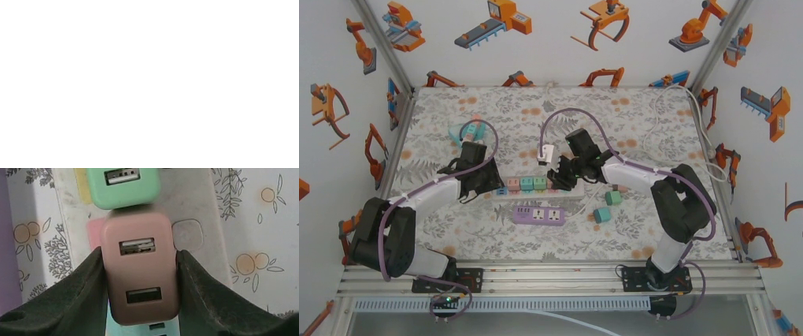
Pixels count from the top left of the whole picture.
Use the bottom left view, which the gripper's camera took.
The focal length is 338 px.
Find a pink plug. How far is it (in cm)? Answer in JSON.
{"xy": [135, 244], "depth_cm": 11.9}
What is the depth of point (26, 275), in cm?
19.9
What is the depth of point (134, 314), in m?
0.12
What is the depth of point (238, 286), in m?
0.20
